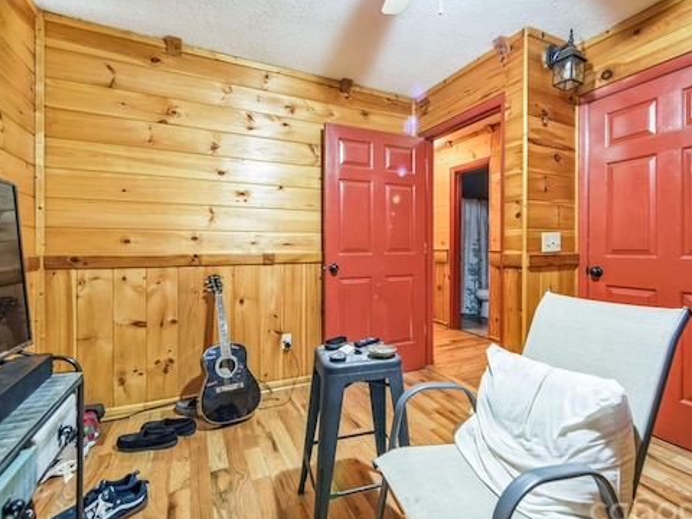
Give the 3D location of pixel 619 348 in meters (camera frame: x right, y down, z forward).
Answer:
(0.86, 0.28, 1.11)

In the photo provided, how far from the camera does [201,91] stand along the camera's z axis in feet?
8.82

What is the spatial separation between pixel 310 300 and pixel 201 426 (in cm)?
110

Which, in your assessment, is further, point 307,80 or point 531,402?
point 307,80

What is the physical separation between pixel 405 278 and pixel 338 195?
918 millimetres

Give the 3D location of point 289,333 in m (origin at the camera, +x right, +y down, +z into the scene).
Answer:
(-0.42, 0.56, 2.98)

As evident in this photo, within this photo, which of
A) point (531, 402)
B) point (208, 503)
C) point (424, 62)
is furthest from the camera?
point (424, 62)

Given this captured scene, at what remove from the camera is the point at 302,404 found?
2696 mm

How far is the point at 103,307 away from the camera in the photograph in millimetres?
2535

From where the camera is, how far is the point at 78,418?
54.7 inches

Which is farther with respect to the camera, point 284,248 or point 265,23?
point 284,248

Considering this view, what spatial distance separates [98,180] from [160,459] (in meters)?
1.67

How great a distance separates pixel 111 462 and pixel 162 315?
0.88 m

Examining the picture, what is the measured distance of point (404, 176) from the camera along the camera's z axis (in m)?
3.18

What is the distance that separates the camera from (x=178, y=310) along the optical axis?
8.83 feet

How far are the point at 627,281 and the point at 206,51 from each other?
10.3 feet

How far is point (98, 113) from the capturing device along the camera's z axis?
2.48 meters

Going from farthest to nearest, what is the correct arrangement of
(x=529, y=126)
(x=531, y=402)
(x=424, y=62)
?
(x=424, y=62)
(x=529, y=126)
(x=531, y=402)

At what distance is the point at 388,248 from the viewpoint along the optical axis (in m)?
3.15

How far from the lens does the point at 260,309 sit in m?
2.89

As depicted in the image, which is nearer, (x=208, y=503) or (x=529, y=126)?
(x=208, y=503)

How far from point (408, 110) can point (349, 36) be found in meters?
1.07

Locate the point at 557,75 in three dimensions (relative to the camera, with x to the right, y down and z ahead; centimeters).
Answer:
(132, -115, 218)
